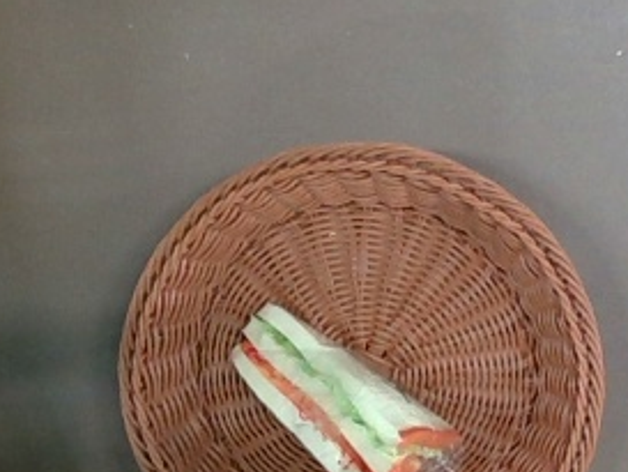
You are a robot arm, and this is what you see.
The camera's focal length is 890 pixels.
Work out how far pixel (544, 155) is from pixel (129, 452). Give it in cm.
About 34.0 centimeters.
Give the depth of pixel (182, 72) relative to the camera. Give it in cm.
About 58.5 centimeters.
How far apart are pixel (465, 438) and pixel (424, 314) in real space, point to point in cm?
About 8.8 centimeters.
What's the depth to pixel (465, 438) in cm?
About 57.0 centimeters.
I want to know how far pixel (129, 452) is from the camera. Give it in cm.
About 61.9 centimeters.
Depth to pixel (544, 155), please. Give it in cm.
About 55.7 centimeters.
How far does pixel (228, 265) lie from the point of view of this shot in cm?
About 57.7 centimeters.
